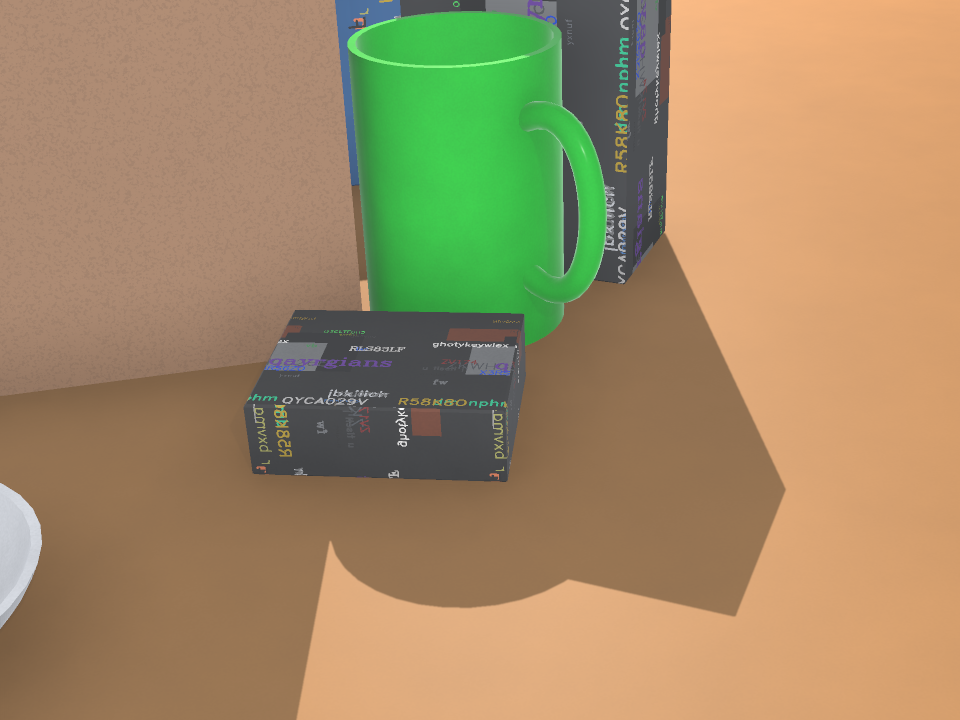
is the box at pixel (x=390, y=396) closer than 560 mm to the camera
yep

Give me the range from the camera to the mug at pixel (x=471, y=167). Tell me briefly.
486 mm or so.

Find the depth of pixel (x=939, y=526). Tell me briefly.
That's 413 mm.

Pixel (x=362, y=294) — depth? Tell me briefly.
It's about 575 mm away.

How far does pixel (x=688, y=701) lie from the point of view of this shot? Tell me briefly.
Looks like 350 mm.

